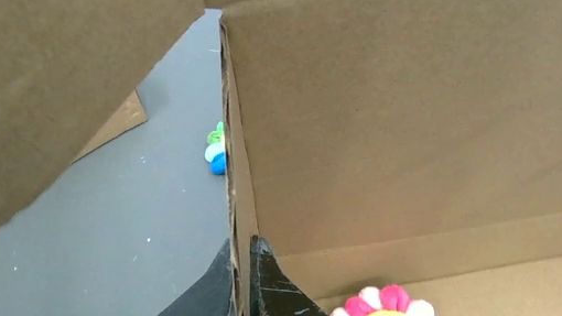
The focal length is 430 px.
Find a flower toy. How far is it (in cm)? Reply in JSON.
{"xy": [385, 313], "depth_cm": 24.0}
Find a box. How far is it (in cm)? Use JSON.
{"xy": [407, 68], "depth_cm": 14.0}
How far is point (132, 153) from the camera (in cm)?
39.1
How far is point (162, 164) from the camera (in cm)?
37.9
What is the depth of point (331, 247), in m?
0.228
